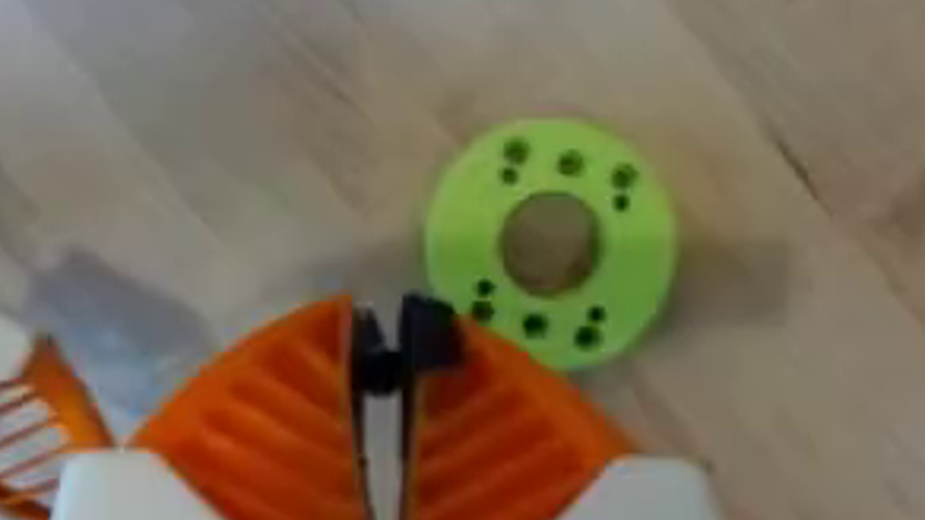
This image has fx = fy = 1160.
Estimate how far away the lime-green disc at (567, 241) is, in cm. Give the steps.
Physical size ≈ 8.7 cm
Endpoints: (445, 171), (665, 298)
Size in the image = √((665 - 445)² + (298 - 171)²) = 254 px
Distance = focal length × physical size / size in the image = 1160 × 8.7 / 254 = 39.7 cm
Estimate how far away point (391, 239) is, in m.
0.42
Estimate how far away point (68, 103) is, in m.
0.42
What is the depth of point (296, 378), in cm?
17.5
